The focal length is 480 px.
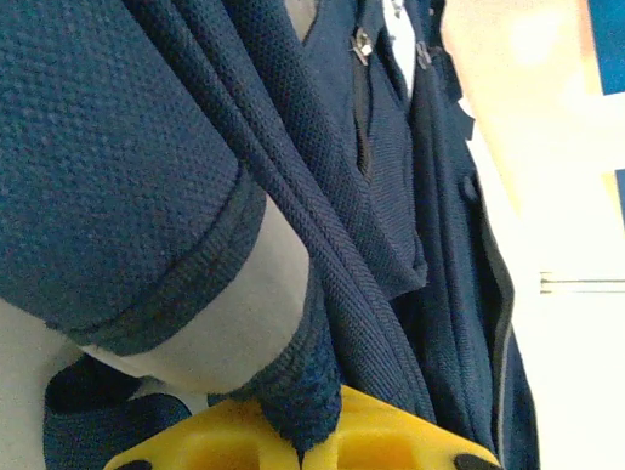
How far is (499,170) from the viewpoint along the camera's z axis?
24.77 inches

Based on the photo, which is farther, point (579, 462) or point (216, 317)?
point (579, 462)

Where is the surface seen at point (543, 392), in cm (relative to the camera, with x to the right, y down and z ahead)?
(36.3, 24.9, 76.3)

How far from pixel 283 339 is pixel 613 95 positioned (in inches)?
21.89

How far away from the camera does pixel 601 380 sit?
0.73 metres

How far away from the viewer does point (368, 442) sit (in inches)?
2.83

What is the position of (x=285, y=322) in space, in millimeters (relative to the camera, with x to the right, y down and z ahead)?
(-3, 11, 62)

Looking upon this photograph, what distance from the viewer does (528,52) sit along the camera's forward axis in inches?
18.68

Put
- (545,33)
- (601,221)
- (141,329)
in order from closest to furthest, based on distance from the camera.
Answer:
(141,329) → (545,33) → (601,221)

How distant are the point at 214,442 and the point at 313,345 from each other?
2.3cm

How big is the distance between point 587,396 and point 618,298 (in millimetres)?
169

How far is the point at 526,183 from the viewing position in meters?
0.64

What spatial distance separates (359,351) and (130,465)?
55mm

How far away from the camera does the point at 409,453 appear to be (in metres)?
0.07

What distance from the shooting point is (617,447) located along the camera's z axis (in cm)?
68.2

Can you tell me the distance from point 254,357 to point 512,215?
0.68 metres

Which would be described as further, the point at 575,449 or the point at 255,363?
the point at 575,449

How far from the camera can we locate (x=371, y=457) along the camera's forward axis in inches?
2.86

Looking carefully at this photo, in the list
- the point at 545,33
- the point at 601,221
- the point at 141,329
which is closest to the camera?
the point at 141,329

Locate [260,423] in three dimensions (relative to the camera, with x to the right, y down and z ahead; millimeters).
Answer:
(-8, 29, 73)

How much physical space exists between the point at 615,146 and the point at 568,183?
8.0cm

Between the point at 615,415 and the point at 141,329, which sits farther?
the point at 615,415

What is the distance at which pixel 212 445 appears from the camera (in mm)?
71
